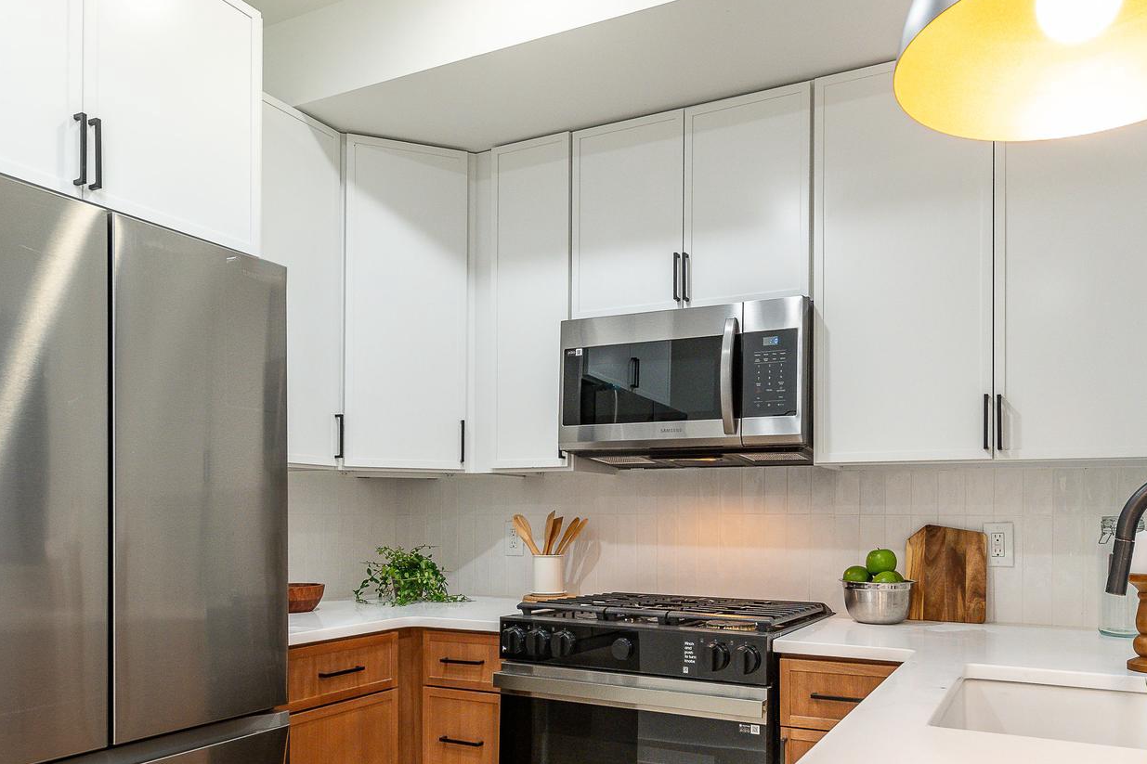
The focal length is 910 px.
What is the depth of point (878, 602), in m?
2.512
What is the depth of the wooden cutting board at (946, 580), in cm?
264.5
